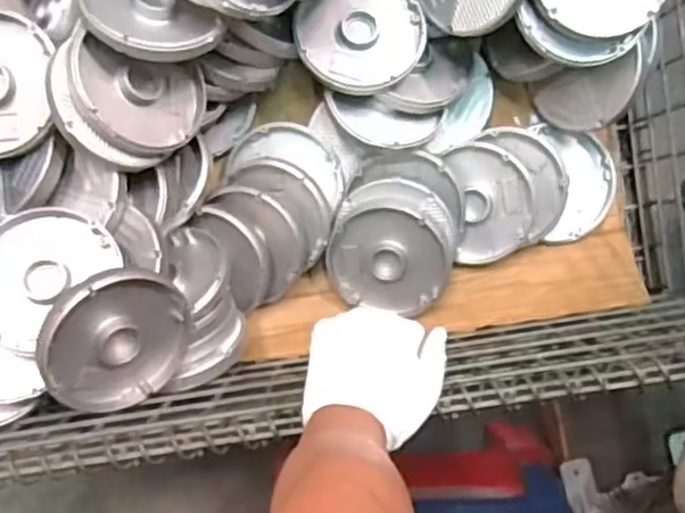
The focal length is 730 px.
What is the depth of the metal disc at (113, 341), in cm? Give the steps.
Endpoints: (37, 340), (188, 340)
Physical size ≈ 13.9 cm
Size in pixels = 188 - 37 = 151 px
Distance = focal length * physical size / size in pixels = 730 * 13.9 / 151 = 67.2 cm
